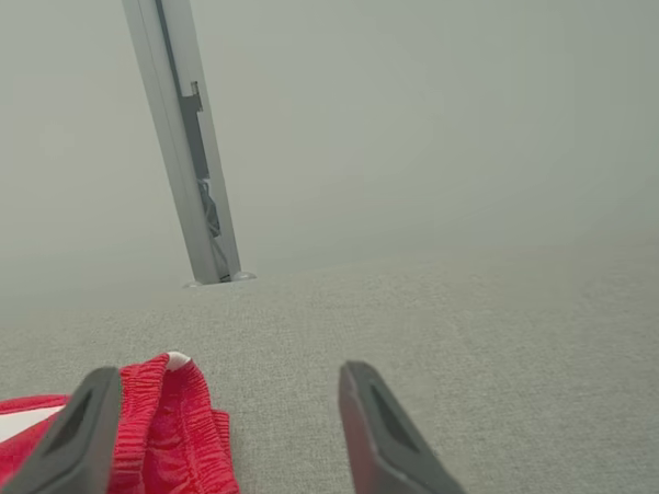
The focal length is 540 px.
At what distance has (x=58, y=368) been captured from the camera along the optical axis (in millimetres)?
345

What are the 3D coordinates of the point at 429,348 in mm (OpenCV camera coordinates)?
(59, 62, 339)

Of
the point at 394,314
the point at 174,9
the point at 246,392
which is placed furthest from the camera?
the point at 174,9

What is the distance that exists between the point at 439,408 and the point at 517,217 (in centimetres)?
53.2

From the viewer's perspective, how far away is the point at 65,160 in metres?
0.68

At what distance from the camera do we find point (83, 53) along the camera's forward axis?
0.64 metres

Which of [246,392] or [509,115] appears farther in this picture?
[509,115]

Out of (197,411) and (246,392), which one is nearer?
(197,411)

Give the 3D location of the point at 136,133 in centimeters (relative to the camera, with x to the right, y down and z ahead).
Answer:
(-24.4, -14.6, 68.1)

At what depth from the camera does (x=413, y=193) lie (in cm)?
74.7

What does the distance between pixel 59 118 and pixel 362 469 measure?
2.291 feet

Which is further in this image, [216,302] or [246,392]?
[216,302]

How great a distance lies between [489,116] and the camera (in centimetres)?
71.9

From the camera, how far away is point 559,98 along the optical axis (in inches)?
28.28

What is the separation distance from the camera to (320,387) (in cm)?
30.7

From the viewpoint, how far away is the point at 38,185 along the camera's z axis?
0.68m

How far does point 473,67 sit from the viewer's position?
69.5 centimetres

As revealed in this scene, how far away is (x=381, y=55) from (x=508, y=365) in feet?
1.52

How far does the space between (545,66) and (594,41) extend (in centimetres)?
5.4

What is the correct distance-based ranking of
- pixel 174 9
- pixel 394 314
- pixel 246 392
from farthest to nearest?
pixel 174 9 → pixel 394 314 → pixel 246 392

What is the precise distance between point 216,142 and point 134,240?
0.579 feet

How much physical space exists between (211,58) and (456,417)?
534mm

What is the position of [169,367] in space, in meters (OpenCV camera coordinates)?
(-0.077, 0.058, 0.249)
